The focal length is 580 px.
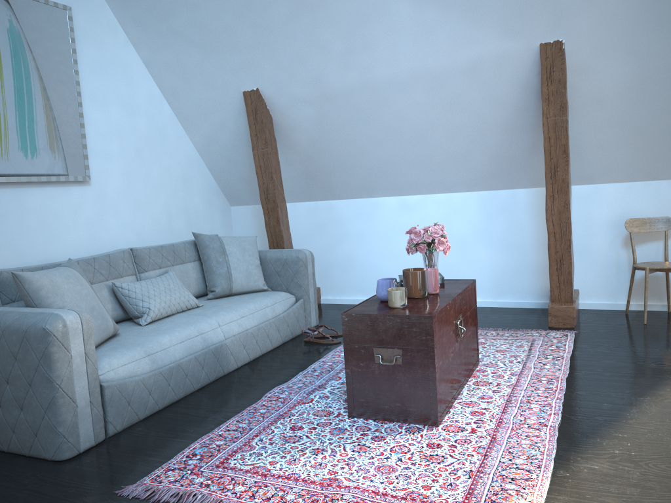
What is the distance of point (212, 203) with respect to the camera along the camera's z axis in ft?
17.9

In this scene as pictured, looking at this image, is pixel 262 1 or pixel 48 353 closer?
pixel 48 353

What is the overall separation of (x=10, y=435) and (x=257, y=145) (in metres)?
2.84

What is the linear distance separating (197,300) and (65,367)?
142 centimetres

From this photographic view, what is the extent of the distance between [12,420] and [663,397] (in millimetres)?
2871

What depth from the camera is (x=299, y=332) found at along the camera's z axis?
426 cm

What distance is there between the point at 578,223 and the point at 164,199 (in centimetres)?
331

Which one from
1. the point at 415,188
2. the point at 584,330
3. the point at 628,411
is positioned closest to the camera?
the point at 628,411

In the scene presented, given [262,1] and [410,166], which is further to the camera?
[410,166]

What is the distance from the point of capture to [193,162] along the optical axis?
5.20 meters

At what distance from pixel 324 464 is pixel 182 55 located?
3441 mm

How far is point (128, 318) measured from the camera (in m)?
3.52

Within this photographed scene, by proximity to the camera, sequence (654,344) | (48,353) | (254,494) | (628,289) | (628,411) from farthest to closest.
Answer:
(628,289)
(654,344)
(628,411)
(48,353)
(254,494)

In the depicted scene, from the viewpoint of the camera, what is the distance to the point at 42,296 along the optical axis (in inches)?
107

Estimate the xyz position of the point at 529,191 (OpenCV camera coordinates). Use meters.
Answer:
(1.51, -0.47, 4.54)

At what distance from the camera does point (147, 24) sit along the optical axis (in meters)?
4.36

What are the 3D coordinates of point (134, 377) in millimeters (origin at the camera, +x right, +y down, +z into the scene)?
(-961, 602, 2771)

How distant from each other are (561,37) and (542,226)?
149 cm

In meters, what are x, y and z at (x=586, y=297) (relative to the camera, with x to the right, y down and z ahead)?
(1.93, 0.35, 4.46)

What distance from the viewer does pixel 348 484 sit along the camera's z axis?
6.72 feet

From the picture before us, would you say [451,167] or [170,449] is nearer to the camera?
[170,449]

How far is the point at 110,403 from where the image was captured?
8.61 feet

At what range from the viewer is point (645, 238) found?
425cm
